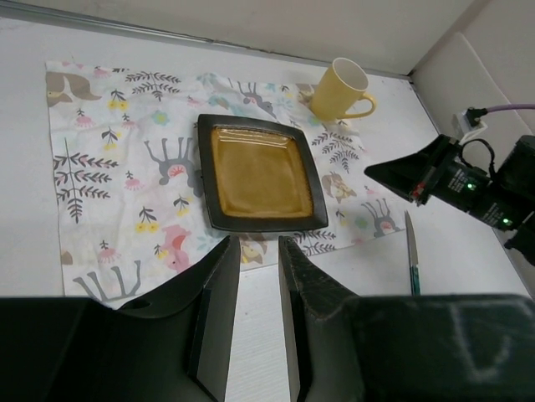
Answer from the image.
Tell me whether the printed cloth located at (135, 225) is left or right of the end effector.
The answer is left.
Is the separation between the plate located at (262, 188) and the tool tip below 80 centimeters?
Yes
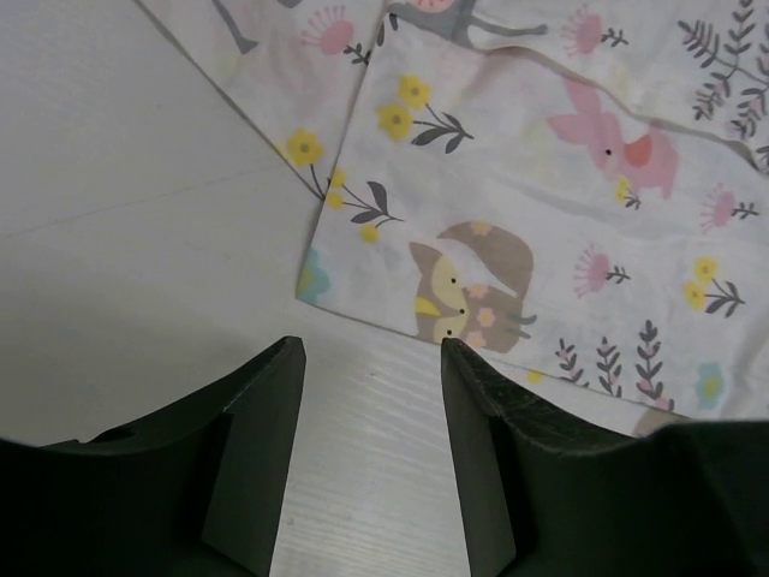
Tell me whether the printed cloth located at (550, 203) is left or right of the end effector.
The answer is right.
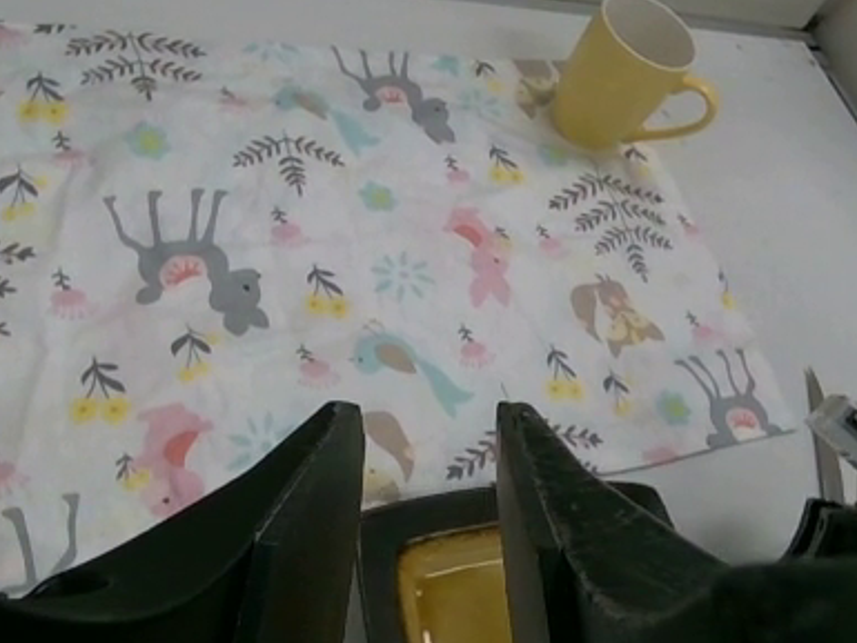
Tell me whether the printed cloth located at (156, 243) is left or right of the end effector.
The answer is left.
